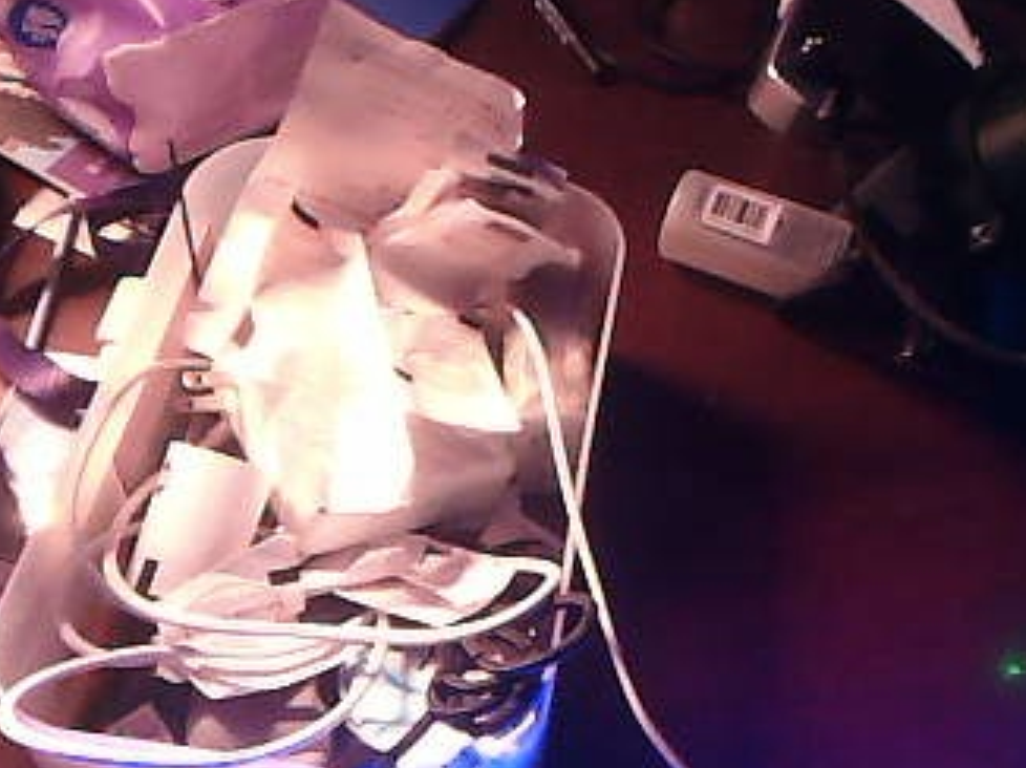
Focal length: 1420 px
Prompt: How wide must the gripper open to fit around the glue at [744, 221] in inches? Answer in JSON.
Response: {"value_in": 1.5}

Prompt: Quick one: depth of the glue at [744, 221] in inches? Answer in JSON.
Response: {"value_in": 22.6}

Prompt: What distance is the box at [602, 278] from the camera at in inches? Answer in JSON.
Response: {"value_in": 19.6}

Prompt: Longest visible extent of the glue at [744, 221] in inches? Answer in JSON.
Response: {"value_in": 3.0}

